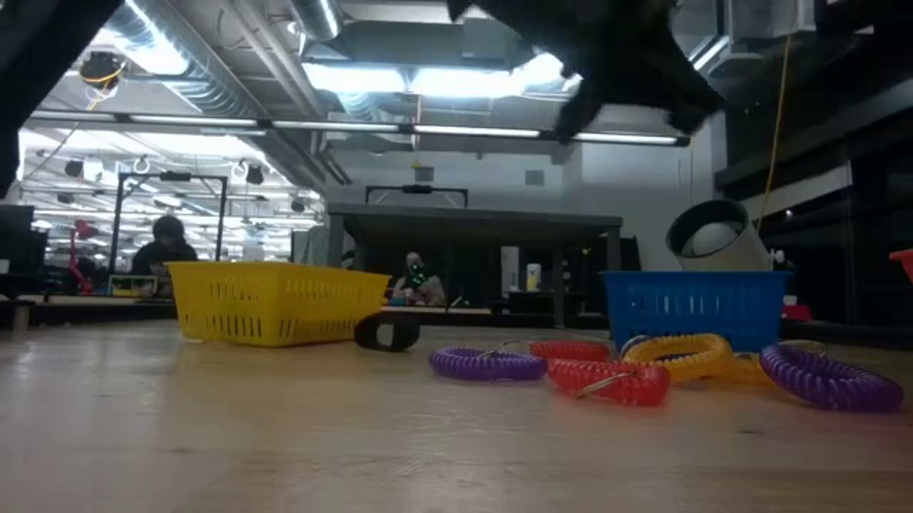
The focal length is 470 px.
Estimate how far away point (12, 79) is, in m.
0.368
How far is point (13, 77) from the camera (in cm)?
36.8
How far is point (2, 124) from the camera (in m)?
0.381
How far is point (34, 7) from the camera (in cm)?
36.2
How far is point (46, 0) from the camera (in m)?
0.362
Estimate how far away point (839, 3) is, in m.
0.372
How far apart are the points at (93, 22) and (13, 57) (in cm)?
6.6
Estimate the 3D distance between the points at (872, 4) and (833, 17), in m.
0.022
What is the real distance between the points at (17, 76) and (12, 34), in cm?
3.0
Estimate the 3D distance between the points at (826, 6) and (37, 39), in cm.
62.8
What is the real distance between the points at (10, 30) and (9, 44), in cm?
1.2
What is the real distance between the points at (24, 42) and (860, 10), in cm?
63.9
